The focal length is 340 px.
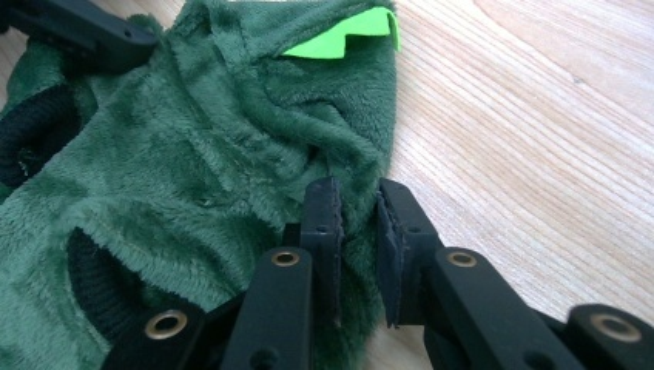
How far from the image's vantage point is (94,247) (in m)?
0.075

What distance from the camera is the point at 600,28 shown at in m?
0.134

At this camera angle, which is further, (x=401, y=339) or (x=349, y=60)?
(x=349, y=60)

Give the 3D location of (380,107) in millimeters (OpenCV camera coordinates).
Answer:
(17, -24, 105)

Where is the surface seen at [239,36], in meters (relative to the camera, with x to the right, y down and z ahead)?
(-0.033, -0.056, 0.126)

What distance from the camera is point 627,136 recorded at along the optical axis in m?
0.116

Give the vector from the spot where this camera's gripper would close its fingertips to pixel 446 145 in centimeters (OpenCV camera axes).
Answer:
(3.5, -2.1, 1.0)

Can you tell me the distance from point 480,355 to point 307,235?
3.8 centimetres

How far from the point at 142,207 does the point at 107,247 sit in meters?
0.011

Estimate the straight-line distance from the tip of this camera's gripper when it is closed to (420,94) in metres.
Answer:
0.054

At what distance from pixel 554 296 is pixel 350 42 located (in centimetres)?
10.4

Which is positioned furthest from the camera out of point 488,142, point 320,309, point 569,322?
point 488,142

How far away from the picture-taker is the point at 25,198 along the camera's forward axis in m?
0.085

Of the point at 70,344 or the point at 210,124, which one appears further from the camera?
the point at 210,124

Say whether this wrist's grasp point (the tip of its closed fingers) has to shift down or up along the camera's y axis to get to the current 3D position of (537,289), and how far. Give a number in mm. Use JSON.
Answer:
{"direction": "down", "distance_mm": 25}

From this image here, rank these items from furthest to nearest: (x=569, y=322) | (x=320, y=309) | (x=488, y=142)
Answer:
(x=488, y=142)
(x=320, y=309)
(x=569, y=322)

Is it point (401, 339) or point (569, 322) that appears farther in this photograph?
point (401, 339)

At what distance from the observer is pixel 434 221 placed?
0.369 ft

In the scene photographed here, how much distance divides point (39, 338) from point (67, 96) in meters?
0.080

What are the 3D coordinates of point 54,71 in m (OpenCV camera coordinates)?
(-0.090, -0.038, 0.110)

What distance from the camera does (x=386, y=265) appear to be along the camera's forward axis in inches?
3.17

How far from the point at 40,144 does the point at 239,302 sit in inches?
3.74

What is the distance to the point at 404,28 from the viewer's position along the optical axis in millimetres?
145

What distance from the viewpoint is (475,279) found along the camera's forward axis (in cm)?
6.1

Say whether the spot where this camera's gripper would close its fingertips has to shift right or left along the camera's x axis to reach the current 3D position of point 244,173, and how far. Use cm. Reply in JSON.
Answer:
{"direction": "left", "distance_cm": 3.1}

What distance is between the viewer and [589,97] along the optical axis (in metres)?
0.123

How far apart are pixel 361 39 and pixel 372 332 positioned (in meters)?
0.093
